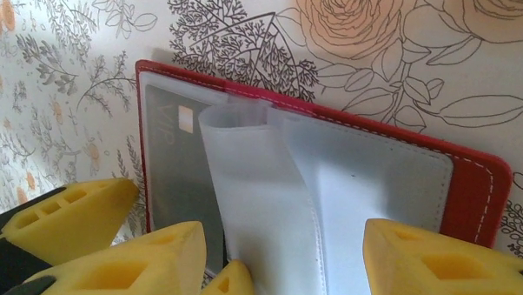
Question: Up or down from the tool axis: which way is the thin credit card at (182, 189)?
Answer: Down

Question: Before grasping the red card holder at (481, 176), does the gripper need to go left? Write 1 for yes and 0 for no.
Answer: 0

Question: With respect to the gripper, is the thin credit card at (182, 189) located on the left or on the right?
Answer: Left

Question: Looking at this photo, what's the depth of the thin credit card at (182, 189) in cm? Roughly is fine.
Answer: Approximately 16 centimetres

